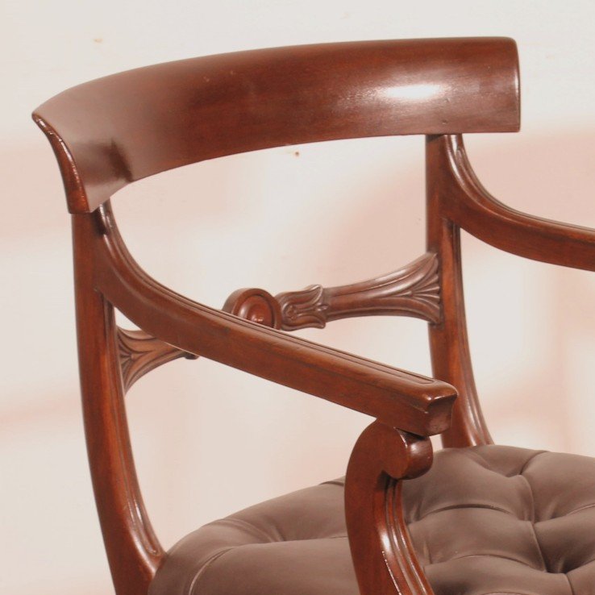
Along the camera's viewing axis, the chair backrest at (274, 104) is 82.1 in out.
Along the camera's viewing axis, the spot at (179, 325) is 71.9 in out.
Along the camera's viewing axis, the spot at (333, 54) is 83.7 in out.
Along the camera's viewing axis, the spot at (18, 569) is 106.4 in out.
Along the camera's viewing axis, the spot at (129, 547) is 77.4 in out.
